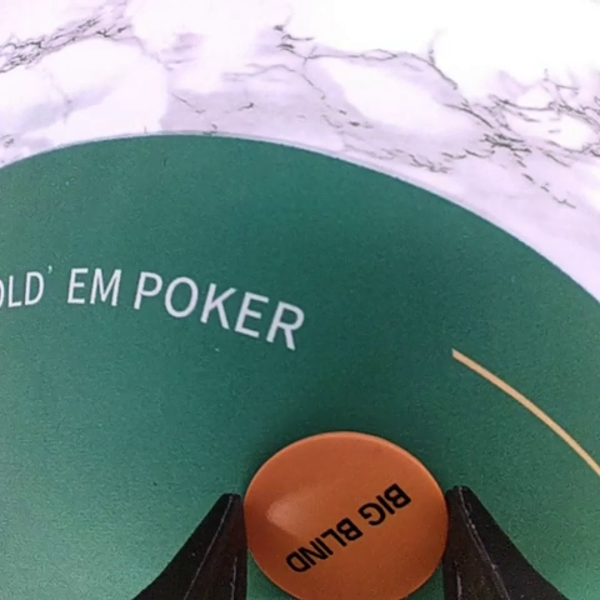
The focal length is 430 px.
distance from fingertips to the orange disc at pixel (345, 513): 0.4 in
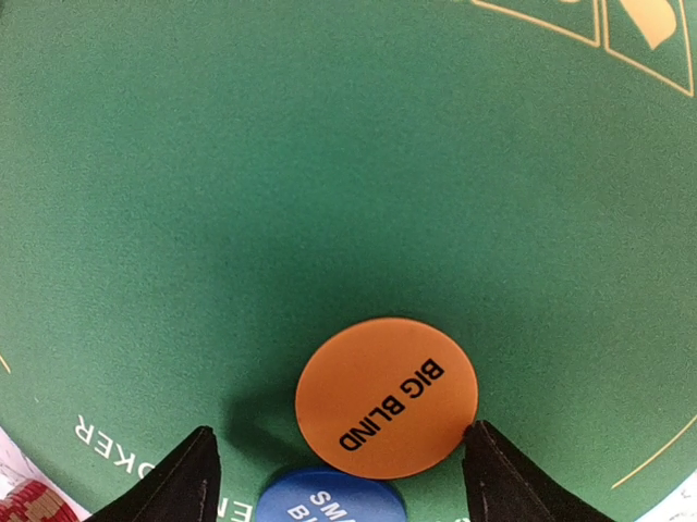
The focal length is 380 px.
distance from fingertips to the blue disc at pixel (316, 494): 0.8 in
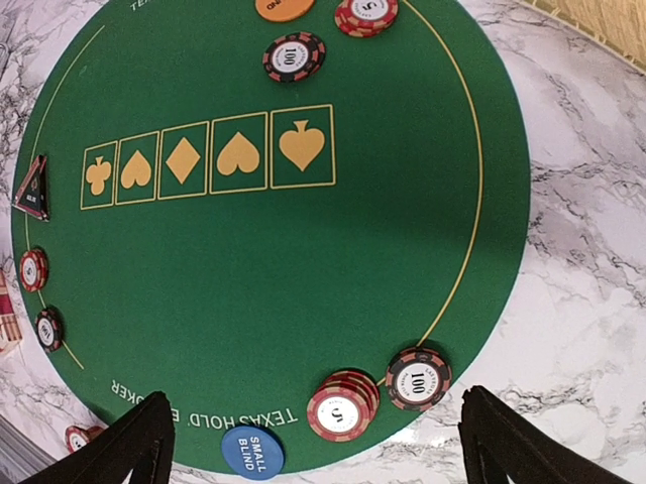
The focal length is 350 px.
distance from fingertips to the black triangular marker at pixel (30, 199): 13.8 in
